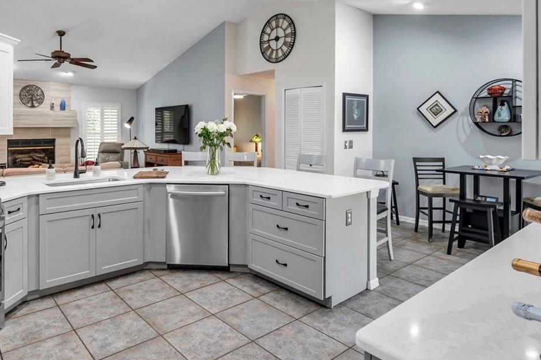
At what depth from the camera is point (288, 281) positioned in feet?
10.3

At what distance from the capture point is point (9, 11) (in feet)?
15.6

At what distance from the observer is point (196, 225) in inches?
137

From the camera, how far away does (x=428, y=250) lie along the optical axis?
456 cm

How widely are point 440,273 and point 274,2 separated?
416 cm

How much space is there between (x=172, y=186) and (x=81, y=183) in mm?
784

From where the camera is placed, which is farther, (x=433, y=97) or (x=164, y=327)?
(x=433, y=97)

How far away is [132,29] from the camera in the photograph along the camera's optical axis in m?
5.96

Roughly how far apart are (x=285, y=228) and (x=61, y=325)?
68.4 inches

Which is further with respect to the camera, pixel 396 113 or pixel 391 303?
pixel 396 113

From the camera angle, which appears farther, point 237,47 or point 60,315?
point 237,47

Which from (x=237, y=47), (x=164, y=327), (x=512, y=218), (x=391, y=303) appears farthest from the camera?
(x=237, y=47)

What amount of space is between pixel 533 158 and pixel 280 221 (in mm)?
2584

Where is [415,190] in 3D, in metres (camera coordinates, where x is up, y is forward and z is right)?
(-0.10, 5.62, 1.98)

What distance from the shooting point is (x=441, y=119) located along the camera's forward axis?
5.26 m

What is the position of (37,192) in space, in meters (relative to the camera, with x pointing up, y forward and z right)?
(-0.09, 2.68, -1.75)

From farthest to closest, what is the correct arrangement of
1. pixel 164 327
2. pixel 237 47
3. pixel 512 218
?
pixel 237 47
pixel 512 218
pixel 164 327

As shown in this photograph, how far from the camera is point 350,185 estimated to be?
10.5 ft

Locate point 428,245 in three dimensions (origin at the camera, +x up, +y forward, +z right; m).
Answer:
(-0.71, 4.76, 1.78)

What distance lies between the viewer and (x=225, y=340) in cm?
253

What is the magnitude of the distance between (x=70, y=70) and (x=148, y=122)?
88.2 inches

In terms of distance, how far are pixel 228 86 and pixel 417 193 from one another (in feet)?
10.9

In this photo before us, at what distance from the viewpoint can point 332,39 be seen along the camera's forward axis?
196 inches
